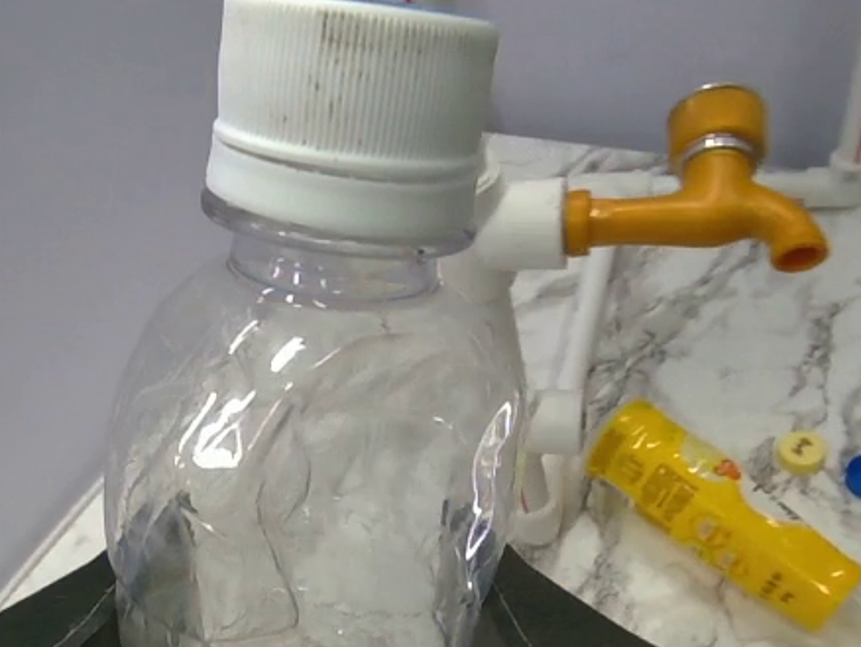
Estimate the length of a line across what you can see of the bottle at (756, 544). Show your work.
Physical size ≈ 5.6 cm
Edges: (729, 580), (786, 507)
Size in the image = √((786 - 729)² + (580 - 507)²) = 93 px
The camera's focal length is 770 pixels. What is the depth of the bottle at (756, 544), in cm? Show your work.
Distance = focal length × physical size / size in the image = 770 × 5.6 / 93 = 46.4 cm
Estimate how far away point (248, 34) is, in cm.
7.5
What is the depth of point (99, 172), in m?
0.646
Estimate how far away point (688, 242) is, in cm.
31.0
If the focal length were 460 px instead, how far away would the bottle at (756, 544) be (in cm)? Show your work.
Distance = focal length × physical size / size in the image = 460 × 5.6 / 93 = 27.7 cm
